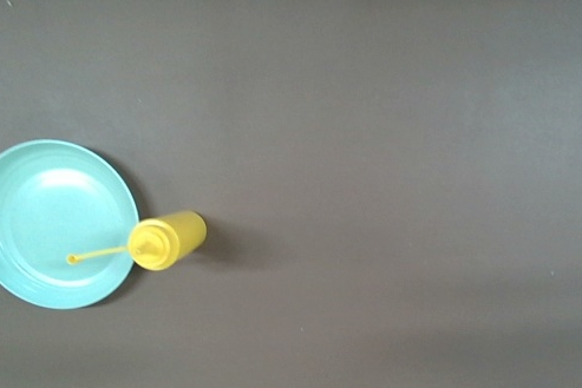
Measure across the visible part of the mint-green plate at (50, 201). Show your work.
Actual size ~ 19.9 cm
Opposite edges: (53, 140), (53, 308)
Size in pixels = 308 - 140 = 168 px
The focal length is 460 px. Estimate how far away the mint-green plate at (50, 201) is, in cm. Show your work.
Distance = focal length * actual size / size in pixels = 460 * 19.9 / 168 = 54.5 cm
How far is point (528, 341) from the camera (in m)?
0.584
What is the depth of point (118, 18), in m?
0.516
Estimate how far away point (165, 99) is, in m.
0.532
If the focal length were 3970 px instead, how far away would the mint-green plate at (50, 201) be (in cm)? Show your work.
Distance = focal length * actual size / size in pixels = 3970 * 19.9 / 168 = 470.3 cm
